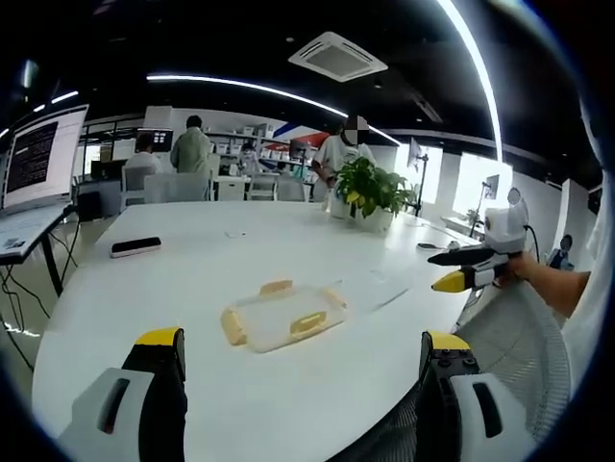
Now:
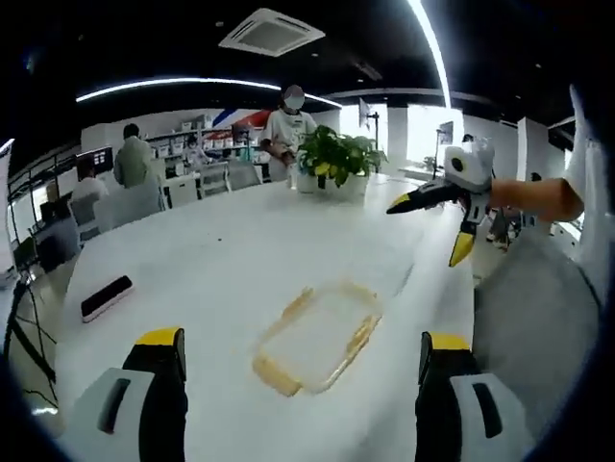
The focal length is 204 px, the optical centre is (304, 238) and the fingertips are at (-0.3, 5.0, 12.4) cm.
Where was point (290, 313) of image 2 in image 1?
[267, 293]
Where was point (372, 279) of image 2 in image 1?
[350, 295]
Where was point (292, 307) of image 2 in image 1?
[269, 288]
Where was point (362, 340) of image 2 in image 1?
[311, 329]
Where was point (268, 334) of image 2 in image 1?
[243, 301]
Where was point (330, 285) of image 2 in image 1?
[310, 286]
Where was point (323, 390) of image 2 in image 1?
[262, 352]
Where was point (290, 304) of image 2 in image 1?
[268, 284]
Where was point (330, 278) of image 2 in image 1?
[314, 283]
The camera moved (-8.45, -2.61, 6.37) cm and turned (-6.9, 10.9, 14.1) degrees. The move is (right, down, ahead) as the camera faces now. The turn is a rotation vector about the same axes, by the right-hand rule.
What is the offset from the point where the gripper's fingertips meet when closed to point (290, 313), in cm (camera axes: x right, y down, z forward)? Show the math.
In image 1: (267, 293)
Lens distortion: small
With the camera's turn undone = (267, 293) rotated by (6.9, -10.9, -14.1) degrees = (239, 282)
Disparity in x = 239 − 290 = -51 px
Pixels from centre = 239 − 304 = -65 px
Depth = (focal length × move right − pixels from centre × move ahead) ÷ disparity = (204 × (-8.45) − (-65) × 6.37) ÷ (-51) = (-1723.8 − (-414.05)) ÷ (-51) = -1309.75 ÷ (-51) = 25.7 cm
Right of the camera ≈ -1.9 cm
Down from the camera ≈ 9.9 cm
From the fingertips = (right, down, depth) − fingertips = (-1.9, 9.9, 25.7) − (-0.3, 5.0, 12.4) = (-1.6, 4.9, 13.3) cm
Between the fingers? no
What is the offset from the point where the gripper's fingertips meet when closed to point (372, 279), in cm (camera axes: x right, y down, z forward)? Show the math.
In image 1: (350, 295)
Lens distortion: small
With the camera's turn undone = (350, 295) rotated by (6.9, -10.9, -14.1) degrees = (319, 261)
Disparity in x = 319 − 372 = -53 px
Pixels from centre = 319 − 304 = 15 px
Depth = (focal length × move right − pixels from centre × move ahead) ÷ disparity = (204 × (-8.45) − 15 × 6.37) ÷ (-53) = (-1723.8 − 95.55) ÷ (-53) = -1819.35 ÷ (-53) = 34.3 cm
Right of the camera ≈ 12.0 cm
Down from the camera ≈ 7.3 cm
From the fingertips = (right, down, depth) − fingertips = (12.0, 7.3, 34.3) − (-0.3, 5.0, 12.4) = (12.3, 2.3, 21.9) cm
Between the fingers? no
